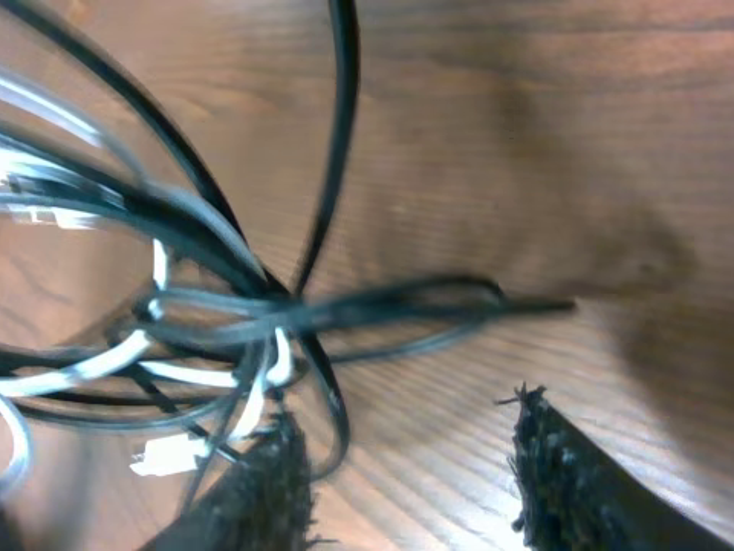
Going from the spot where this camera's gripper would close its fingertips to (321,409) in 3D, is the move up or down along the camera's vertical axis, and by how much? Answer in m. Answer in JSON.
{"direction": "down", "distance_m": 0.024}

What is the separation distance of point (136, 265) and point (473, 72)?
30.3cm

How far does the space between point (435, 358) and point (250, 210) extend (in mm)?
164

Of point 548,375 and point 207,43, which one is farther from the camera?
point 207,43

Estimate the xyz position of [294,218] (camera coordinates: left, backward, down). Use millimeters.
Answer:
(38, -265, -30)

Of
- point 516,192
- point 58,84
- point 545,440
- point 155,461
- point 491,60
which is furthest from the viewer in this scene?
point 58,84

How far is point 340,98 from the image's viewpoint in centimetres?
26.1

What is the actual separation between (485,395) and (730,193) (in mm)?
94

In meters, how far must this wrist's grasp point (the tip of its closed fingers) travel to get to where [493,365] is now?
0.080

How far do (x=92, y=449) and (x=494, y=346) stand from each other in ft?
1.100

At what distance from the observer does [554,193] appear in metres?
0.164

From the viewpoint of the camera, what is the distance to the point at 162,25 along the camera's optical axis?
1.607 feet

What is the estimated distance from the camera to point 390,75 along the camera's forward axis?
0.238m

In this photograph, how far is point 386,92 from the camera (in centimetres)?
23.7

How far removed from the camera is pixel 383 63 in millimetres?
244

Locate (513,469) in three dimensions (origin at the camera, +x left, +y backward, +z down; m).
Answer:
(-0.046, -0.153, 0.061)

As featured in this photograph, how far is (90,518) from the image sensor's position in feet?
1.145

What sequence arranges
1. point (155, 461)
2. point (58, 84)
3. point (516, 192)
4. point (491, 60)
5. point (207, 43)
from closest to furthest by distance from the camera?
point (516, 192) → point (491, 60) → point (155, 461) → point (207, 43) → point (58, 84)

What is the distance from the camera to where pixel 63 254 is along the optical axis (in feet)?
1.747

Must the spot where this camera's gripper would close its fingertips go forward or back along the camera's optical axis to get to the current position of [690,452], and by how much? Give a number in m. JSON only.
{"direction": "forward", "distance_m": 0.027}

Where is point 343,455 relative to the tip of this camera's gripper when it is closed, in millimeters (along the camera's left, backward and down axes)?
(15, -108, 39)

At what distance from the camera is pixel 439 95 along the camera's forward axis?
8.35 inches

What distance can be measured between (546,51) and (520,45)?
1.3 centimetres

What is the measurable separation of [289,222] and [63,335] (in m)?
0.328

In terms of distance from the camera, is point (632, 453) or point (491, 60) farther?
point (491, 60)

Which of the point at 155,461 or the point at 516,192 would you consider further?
the point at 155,461

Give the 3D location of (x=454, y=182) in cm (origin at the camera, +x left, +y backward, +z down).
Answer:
(-3.5, -19.5, -3.7)
